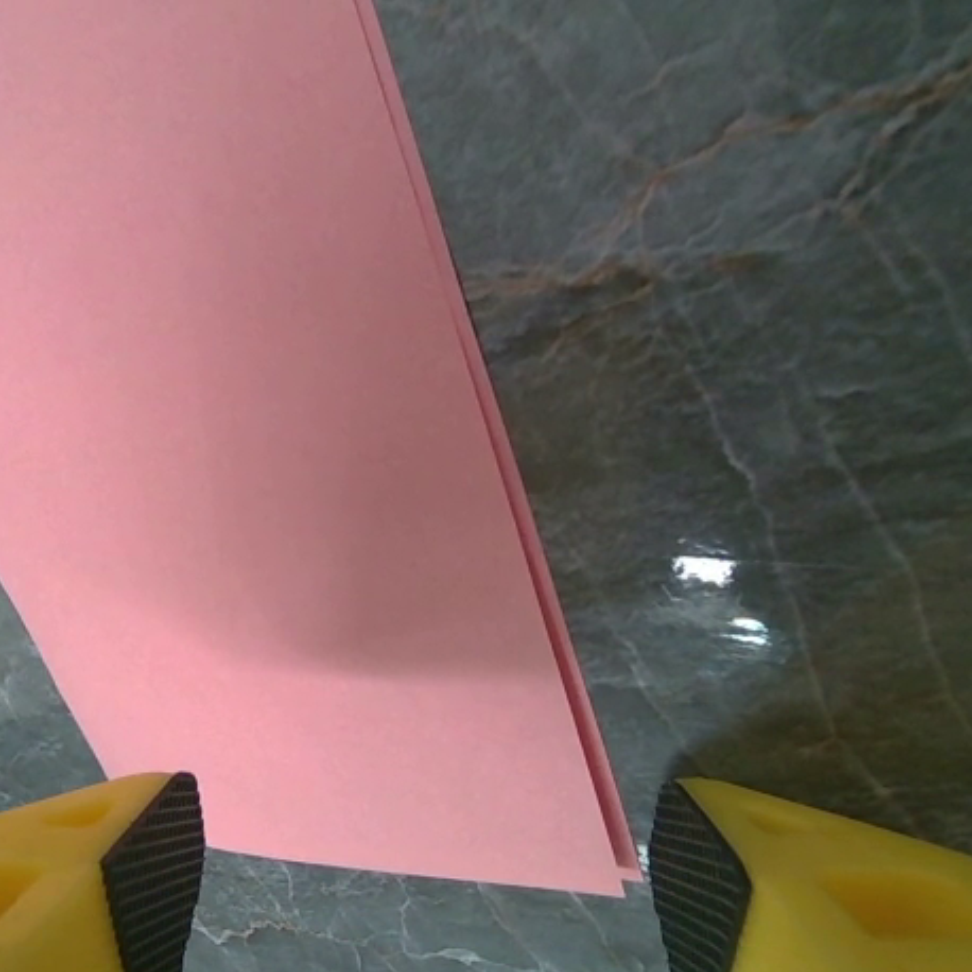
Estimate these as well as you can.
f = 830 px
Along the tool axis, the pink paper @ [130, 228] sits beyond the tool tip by 3.0 centimeters.
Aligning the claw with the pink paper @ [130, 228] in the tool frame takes 3.4 centimeters to the left and 5.9 centimeters up.
